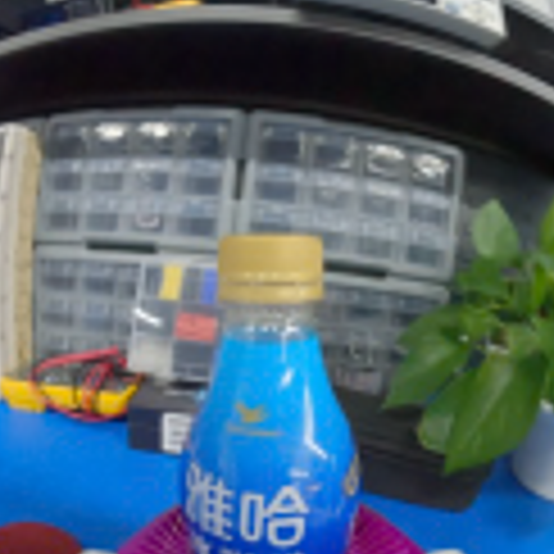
The blue tabletop at [29, 515]: more than 0.36 m from the lens or not?
(A) No
(B) Yes
-> (A) No
Determine the distance from the blue tabletop at [29, 515] to the spot at [492, 215].
(A) 0.489 m
(B) 0.313 m
-> (A) 0.489 m
How far does the camera sit from the blue plastic bottle at [265, 483]?
(A) 0.082 m
(B) 0.050 m
(C) 0.134 m
-> (A) 0.082 m
